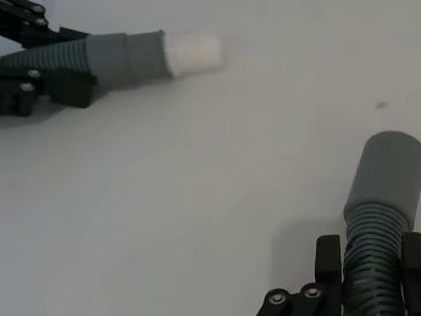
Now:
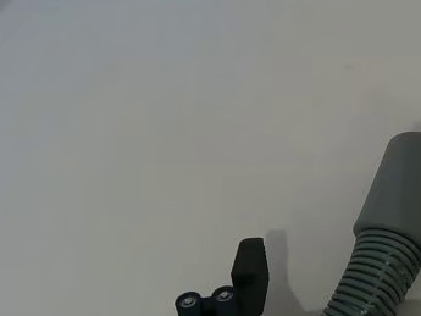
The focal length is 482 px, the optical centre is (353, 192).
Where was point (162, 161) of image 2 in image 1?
[90, 286]
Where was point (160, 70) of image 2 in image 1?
[72, 191]
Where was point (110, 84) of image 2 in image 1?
[9, 211]
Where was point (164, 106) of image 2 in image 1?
[82, 228]
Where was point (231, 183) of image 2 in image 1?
[176, 297]
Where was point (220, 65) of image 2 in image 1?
[142, 180]
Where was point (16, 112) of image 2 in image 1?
out of view
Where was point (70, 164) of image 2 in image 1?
out of view
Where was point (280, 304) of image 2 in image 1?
out of view
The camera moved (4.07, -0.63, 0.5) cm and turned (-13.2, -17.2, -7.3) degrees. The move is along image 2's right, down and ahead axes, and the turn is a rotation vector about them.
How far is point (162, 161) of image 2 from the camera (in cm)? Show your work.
Same point in image 1: (90, 286)
Lens distortion: small
Without the rotation = (90, 286) rotated by (13.2, 17.2, 7.3) degrees = (256, 148)
Disparity in x = 256 − 162 = 94 px
Pixels from centre = 256 − 353 = -97 px
Depth = (focal length × move right − pixels from centre × move ahead) ÷ disparity = (482 × 4.07 − (-97) × 0.5) ÷ 94 = (1961.74 − (-48.5)) ÷ 94 = 2010.24 ÷ 94 = 21.4 cm
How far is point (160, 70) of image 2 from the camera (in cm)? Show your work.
Same point in image 1: (72, 191)
Lens distortion: small
Without the rotation = (72, 191) rotated by (13.2, 17.2, 7.3) degrees = (245, 60)
Disparity in x = 245 − 160 = 85 px
Pixels from centre = 245 − 353 = -108 px
Depth = (focal length × move right − pixels from centre × move ahead) ÷ disparity = (482 × 4.07 − (-108) × 0.5) ÷ 85 = (1961.74 − (-54)) ÷ 85 = 2015.74 ÷ 85 = 23.7 cm
